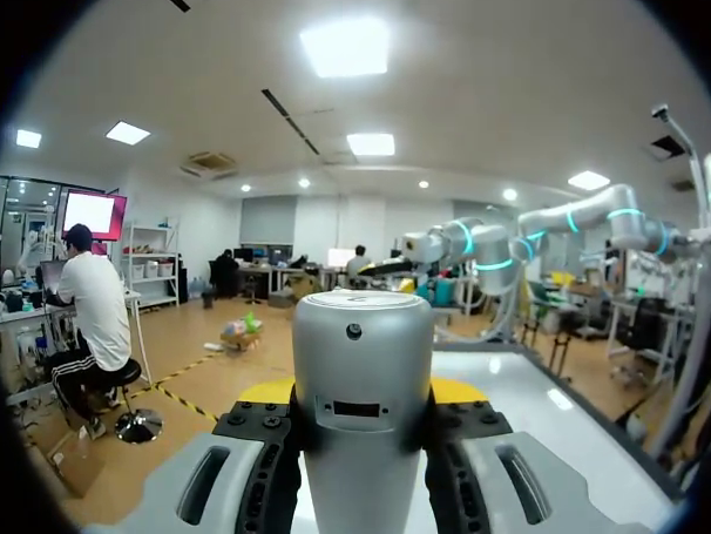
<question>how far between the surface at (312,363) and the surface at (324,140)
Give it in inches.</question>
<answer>138</answer>
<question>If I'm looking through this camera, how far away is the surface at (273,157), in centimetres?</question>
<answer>360</answer>
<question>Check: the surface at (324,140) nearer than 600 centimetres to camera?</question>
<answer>yes</answer>
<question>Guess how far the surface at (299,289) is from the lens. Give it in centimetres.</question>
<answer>377</answer>
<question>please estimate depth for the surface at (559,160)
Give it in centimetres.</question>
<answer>240</answer>
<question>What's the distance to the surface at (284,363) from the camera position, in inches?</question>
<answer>87</answer>
